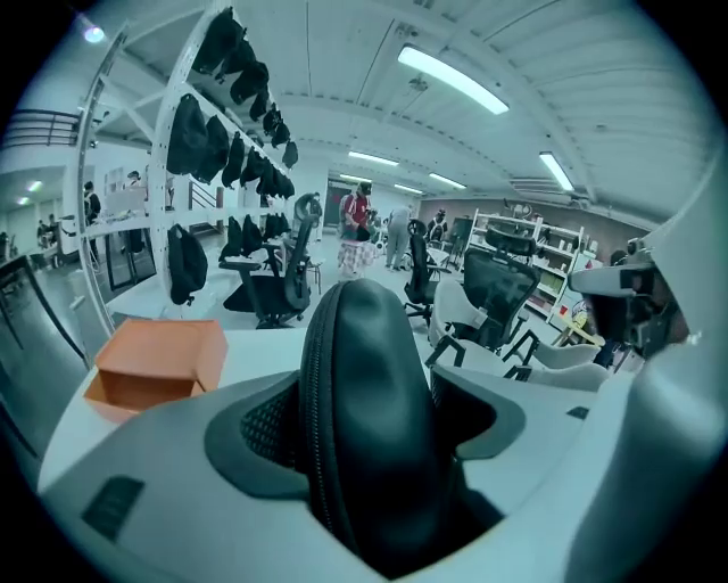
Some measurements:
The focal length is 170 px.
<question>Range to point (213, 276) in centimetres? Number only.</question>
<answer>81.5</answer>
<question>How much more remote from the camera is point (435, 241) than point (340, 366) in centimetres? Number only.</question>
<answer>390.3</answer>
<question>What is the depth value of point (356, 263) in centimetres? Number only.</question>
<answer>231.8</answer>
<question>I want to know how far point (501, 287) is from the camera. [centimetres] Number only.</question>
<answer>97.0</answer>
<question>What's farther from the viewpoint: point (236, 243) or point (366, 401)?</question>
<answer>point (236, 243)</answer>
